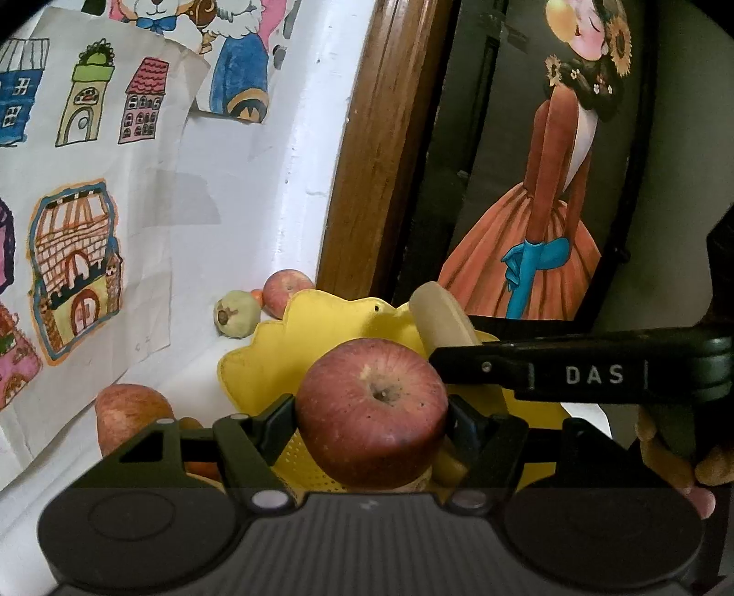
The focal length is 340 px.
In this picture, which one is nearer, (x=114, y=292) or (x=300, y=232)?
(x=114, y=292)

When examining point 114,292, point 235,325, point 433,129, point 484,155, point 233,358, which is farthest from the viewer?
point 484,155

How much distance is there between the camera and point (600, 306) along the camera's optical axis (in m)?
1.015

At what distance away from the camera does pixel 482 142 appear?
0.596 metres

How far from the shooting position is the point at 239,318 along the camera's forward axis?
34.4 centimetres

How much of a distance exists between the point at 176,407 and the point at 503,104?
29.65 inches

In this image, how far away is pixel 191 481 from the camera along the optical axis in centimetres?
6.1

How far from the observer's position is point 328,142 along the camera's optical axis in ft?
1.314

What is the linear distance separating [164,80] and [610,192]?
108.3 cm

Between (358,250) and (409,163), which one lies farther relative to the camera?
(409,163)

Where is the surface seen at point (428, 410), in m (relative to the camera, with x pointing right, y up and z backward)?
(0.023, -0.036, -0.127)

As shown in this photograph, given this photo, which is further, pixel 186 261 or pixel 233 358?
pixel 186 261

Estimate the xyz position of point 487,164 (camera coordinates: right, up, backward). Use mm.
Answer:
(246, 317, -623)

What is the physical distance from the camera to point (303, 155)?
41.0 cm

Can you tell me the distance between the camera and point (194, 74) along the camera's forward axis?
18.6 cm

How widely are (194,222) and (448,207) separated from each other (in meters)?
0.508

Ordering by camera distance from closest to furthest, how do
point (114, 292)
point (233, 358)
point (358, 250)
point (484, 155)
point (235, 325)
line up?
point (233, 358) < point (114, 292) < point (235, 325) < point (358, 250) < point (484, 155)

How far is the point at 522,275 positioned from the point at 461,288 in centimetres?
18.8

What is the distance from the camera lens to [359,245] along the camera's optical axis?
443 millimetres

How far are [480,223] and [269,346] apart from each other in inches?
24.11

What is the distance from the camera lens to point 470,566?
0.129 feet

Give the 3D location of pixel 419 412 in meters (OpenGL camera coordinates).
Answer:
(0.019, -0.036, -0.125)

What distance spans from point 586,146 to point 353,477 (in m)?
0.946
